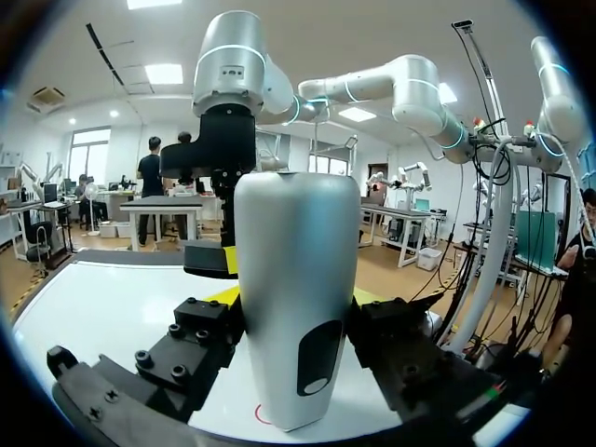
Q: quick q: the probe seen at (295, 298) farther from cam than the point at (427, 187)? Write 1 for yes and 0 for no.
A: 0
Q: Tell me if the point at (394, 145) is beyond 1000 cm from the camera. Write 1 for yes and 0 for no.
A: 0
